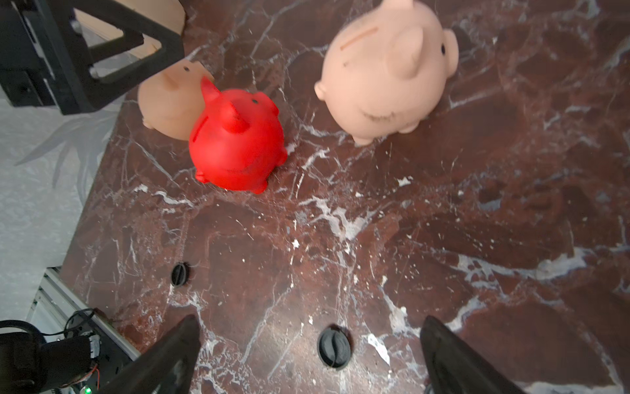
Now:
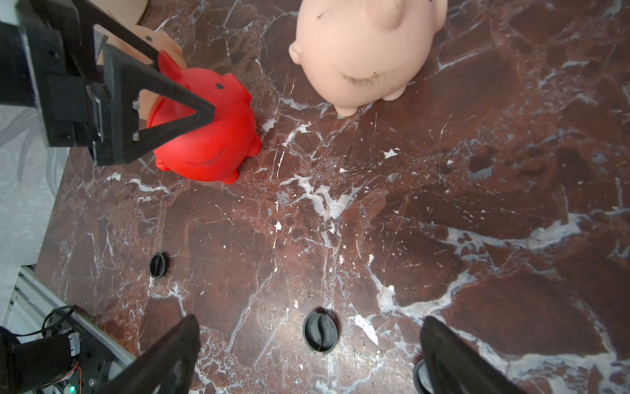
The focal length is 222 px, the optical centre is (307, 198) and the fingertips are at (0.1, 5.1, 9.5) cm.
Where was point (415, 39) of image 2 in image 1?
[429, 86]
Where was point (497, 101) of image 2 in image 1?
[505, 139]
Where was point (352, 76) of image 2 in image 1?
[372, 115]
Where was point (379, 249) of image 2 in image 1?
[392, 271]
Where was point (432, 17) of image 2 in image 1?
[445, 67]
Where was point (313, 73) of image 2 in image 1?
[336, 108]
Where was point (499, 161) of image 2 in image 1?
[507, 195]
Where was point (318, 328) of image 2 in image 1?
[332, 344]
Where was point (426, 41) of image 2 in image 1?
[439, 87]
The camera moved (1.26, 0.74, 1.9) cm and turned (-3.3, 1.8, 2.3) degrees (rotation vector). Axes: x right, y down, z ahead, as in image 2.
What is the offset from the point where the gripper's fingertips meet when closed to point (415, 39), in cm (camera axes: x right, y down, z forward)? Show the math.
Same point in image 1: (429, 86)
Lens distortion: small, but non-square pixels can throw off triangulation
Estimated depth ≈ 16.1 cm
Right of the camera ≈ 7.9 cm
Down from the camera ≈ -10.8 cm
Offset = (right, down, depth) - fingertips = (7.9, -10.8, 16.1) - (0.1, 5.1, 9.5) = (7.8, -15.9, 6.6) cm
Between the fingers? no
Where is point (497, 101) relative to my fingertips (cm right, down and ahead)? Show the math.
Same point in image 1: (505, 139)
Lens distortion: small, but non-square pixels can throw off triangulation
Estimated depth ≈ 19.3 cm
Right of the camera ≈ 16.6 cm
Down from the camera ≈ -7.9 cm
Offset = (right, down, depth) - fingertips = (16.6, -7.9, 19.3) - (0.1, 5.1, 9.5) = (16.5, -13.0, 9.8) cm
Between the fingers? no
